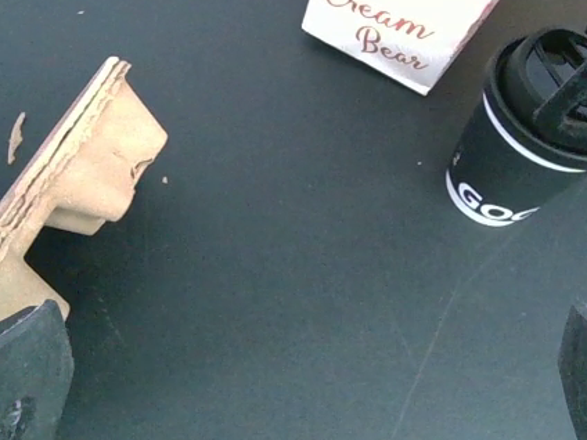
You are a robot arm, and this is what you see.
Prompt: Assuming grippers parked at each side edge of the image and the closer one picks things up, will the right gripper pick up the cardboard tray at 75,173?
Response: no

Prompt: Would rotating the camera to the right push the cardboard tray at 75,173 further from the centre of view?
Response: yes

